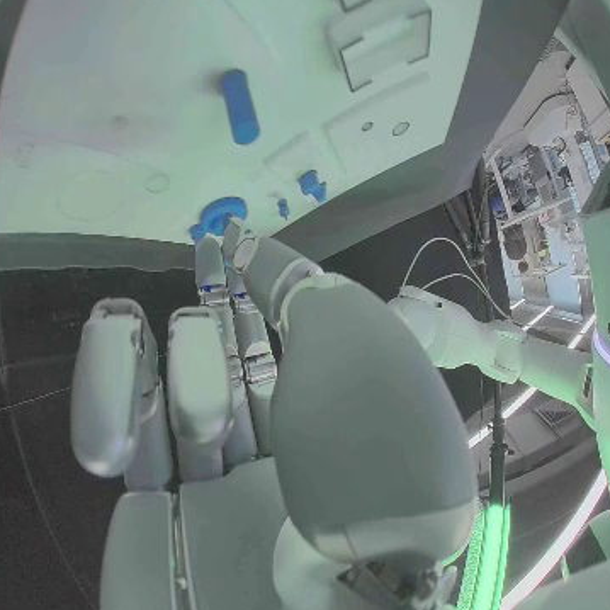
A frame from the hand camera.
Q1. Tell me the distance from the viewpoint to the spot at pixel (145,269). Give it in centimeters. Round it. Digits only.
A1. 31

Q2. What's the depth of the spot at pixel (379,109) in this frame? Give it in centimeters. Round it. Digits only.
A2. 19

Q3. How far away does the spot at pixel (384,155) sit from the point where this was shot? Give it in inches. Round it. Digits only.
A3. 11

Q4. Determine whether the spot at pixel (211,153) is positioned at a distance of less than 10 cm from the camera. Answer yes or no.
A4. no

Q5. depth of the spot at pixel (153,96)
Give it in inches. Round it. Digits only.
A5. 4

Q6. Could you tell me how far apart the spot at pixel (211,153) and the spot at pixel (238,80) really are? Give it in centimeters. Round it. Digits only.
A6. 8

